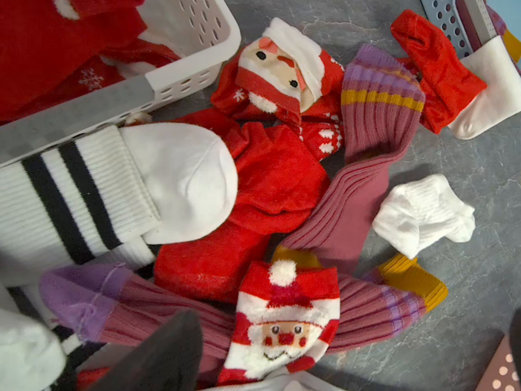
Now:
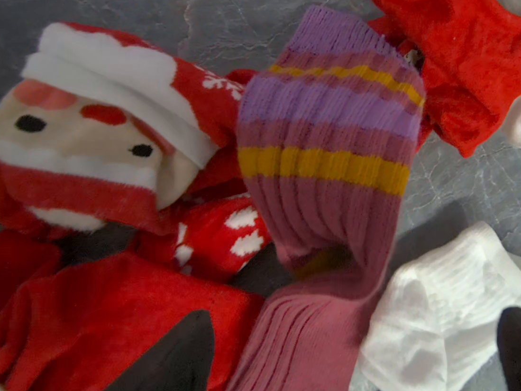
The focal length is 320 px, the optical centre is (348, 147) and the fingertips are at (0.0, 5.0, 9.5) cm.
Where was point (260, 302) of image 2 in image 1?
[333, 174]
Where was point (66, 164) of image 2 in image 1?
[269, 77]
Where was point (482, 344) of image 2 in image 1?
[437, 229]
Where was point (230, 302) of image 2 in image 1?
[319, 170]
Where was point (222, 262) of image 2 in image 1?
[315, 152]
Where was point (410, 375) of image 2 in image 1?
[402, 228]
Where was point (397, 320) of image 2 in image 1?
[395, 206]
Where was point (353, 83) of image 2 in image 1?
[395, 75]
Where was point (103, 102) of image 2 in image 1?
[289, 56]
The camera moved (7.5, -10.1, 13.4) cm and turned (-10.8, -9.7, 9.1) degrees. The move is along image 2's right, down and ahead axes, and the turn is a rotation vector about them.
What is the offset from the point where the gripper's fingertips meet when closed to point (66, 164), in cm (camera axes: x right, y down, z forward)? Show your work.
In image 1: (269, 77)
Lens distortion: small
Corrected for the turn = (269, 77) rotated by (10.8, 9.7, -9.1) degrees = (307, 23)
Shift in x = 307 - 66 = 241 px
Pixels from centre = 307 - 348 = -41 px
Depth = (focal length * move right - pixels from centre * move ahead) / shift = (320 * 7.5 - (-41) * 13.4) / 241 = (2400 - (-549.4)) / 241 = 2949.4 / 241 = 12.2 cm
Right of the camera = (x - centre x) * depth / focal length = (66 - 348) * 12.2 / 320 = -10.8 cm
Down from the camera = (y - centre y) * depth / focal length = (164 - 147) * 12.2 / 320 = 0.6 cm
From the fingertips = (right, down, depth) - fingertips = (-10.8, 0.6, 12.2) - (0.0, 5.0, 9.5) = (-10.8, -4.4, 2.7) cm
Would closing now pinch that exact spot? no
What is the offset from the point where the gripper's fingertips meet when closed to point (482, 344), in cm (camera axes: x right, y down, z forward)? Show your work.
In image 1: (437, 229)
Lens distortion: small
Corrected for the turn = (437, 229) rotated by (10.8, 9.7, -9.1) degrees = (503, 150)
Shift in y = 150 - 344 = -194 px
Pixels from centre = 150 - 147 = 3 px
Depth = (focal length * move down - pixels from centre * move ahead) / shift = (320 * (-10.1) - 3 * 13.4) / (-194) = (-3232 - 40.2) / (-194) = -3272.2 / (-194) = 16.9 cm
Right of the camera ≈ 7.0 cm
Down from the camera ≈ 9.8 cm
From the fingertips = (right, down, depth) - fingertips = (7.0, 9.8, 16.9) - (0.0, 5.0, 9.5) = (7.0, 4.8, 7.4) cm
Would closing now pinch that exact spot? no
